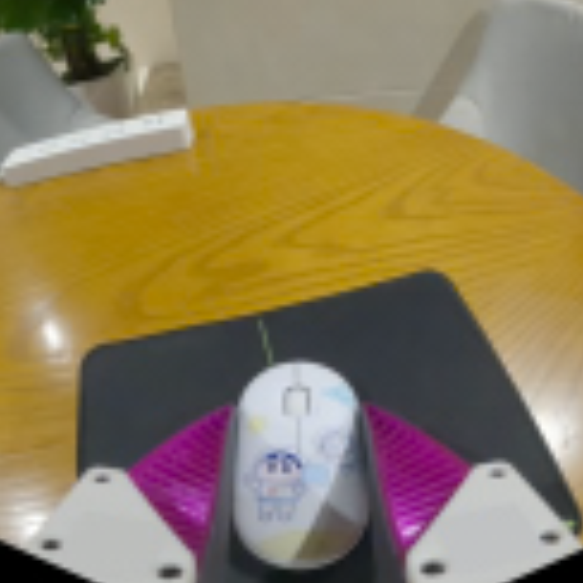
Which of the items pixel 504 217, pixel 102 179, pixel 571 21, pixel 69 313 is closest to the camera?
pixel 69 313

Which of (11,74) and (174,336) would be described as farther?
(11,74)

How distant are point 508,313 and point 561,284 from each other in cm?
5.5

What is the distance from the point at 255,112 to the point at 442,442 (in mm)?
400

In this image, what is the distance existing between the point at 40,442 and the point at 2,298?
0.146 meters

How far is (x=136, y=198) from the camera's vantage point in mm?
355

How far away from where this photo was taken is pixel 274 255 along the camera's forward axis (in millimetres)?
294

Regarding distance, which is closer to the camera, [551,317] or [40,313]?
[551,317]

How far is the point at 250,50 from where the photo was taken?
76.0 cm

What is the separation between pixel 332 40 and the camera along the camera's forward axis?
2.533 feet

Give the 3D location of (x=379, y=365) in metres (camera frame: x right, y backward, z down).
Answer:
(0.049, -0.227, 0.042)

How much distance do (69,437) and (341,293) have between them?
19.1 centimetres

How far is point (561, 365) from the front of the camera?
0.213 m

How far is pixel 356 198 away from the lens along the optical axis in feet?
1.083

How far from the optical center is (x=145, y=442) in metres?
0.206

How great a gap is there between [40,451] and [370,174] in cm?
33.2

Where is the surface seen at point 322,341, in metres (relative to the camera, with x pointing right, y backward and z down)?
(0.018, -0.242, 0.029)

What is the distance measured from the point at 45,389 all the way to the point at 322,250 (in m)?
0.213

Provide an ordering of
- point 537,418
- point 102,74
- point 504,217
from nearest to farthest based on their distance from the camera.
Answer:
point 537,418 < point 504,217 < point 102,74

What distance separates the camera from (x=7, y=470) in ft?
0.631

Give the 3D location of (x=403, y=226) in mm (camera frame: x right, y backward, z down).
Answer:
(84, -303, -48)

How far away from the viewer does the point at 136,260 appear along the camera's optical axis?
11.87 inches
